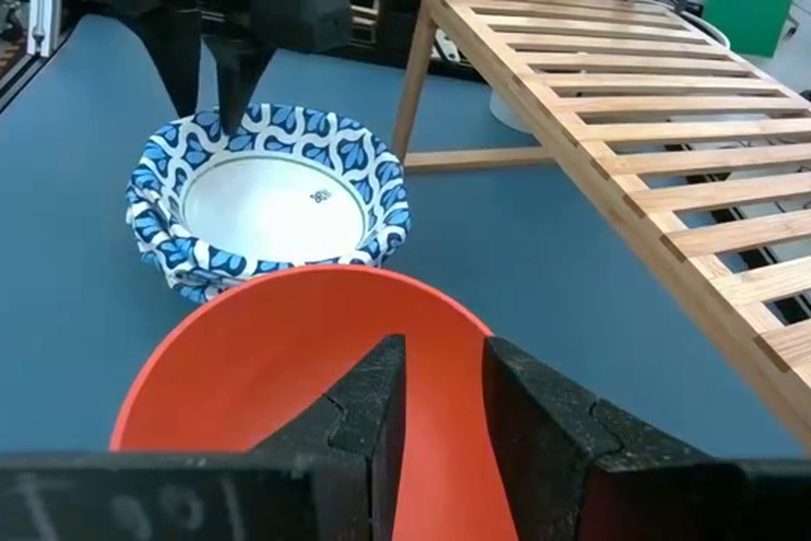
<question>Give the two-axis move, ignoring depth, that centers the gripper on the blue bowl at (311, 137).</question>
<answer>Left: 0.08 meters and up: 0.02 meters</answer>
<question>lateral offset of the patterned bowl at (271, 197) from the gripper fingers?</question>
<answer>Left: 0.11 meters</answer>
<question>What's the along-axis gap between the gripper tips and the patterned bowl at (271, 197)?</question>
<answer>Roughly 0.28 meters</answer>
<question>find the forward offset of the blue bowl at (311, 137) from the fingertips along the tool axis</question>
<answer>Roughly 0.30 meters</answer>
